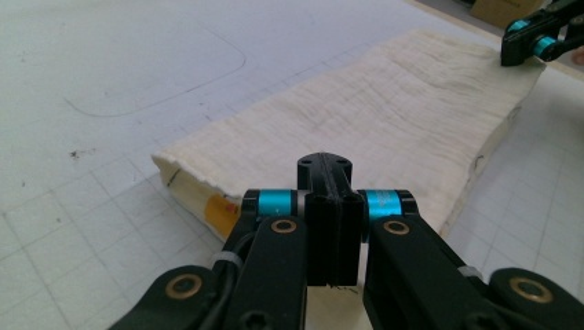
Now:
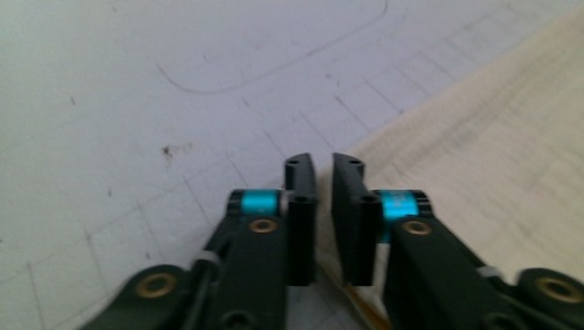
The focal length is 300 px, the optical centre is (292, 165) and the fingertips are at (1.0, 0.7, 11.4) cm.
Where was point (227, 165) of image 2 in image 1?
[124, 160]
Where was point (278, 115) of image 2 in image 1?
[163, 129]
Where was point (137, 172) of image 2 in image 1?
[48, 169]
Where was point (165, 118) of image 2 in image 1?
[73, 134]
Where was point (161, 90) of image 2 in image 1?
[69, 115]
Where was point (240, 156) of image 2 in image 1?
[134, 154]
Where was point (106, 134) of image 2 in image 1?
[19, 145]
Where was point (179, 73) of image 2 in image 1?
[84, 104]
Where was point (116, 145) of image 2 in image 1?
[28, 152]
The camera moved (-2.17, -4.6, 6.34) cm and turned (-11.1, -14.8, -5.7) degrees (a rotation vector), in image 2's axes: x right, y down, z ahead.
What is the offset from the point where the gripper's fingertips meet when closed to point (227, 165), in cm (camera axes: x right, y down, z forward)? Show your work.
Same point in image 1: (124, 160)
Lens distortion: small
Corrected for the turn = (124, 160) rotated by (11.1, 14.8, 5.7) degrees = (216, 92)
Shift in y = 92 − 165 = -73 px
Pixels from centre = 92 − 165 = -73 px
Depth = (focal length × move down − pixels from centre × move ahead) / shift = (300 × (-4.6) − (-73) × 6.34) / (-73) = (-1380 − (-462.82)) / (-73) = -917.18 / (-73) = 12.6 cm
Right of the camera = (x − centre x) × depth / focal length = (227 − 292) × 12.6 / 300 = -2.7 cm
Down from the camera = (y − centre y) × depth / focal length = (165 − 165) × 12.6 / 300 = 0.0 cm
From the fingertips = (right, down, depth) − fingertips = (-2.7, 0.0, 12.6) − (1.0, 0.7, 11.4) = (-3.7, -0.7, 1.2) cm
Between the fingers? maybe
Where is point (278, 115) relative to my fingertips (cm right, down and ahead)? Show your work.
Same point in image 1: (163, 129)
Lens distortion: small
Corrected for the turn = (163, 129) rotated by (11.1, 14.8, 5.7) degrees = (251, 64)
Shift in y = 64 − 115 = -51 px
Pixels from centre = 64 − 165 = -101 px
Depth = (focal length × move down − pixels from centre × move ahead) / shift = (300 × (-4.6) − (-101) × 6.34) / (-51) = (-1380 − (-640.34)) / (-51) = -739.66 / (-51) = 14.5 cm
Right of the camera = (x − centre x) × depth / focal length = (278 − 292) × 14.5 / 300 = -0.7 cm
Down from the camera = (y − centre y) × depth / focal length = (115 − 165) × 14.5 / 300 = -2.4 cm
From the fingertips = (right, down, depth) − fingertips = (-0.7, -2.4, 14.5) − (1.0, 0.7, 11.4) = (-1.7, -3.1, 3.1) cm
Between the fingers? no
